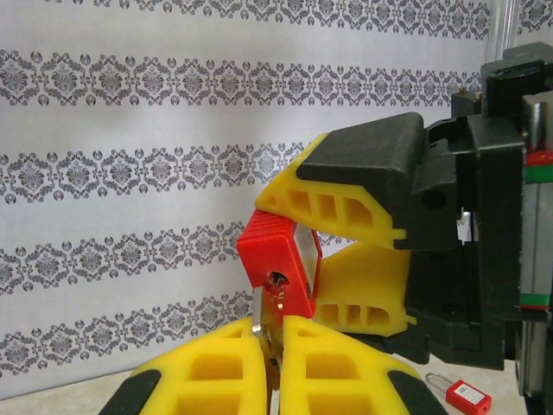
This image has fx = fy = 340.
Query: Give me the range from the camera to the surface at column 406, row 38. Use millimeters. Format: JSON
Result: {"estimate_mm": 650}
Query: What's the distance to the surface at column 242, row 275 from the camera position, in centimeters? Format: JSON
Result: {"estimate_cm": 62.8}
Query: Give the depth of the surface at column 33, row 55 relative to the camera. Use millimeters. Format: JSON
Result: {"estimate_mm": 458}
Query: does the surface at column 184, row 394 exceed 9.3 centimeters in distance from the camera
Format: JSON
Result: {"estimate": false}
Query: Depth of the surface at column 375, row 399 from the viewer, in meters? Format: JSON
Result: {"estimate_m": 0.057}
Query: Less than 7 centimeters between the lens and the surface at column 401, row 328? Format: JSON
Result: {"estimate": false}
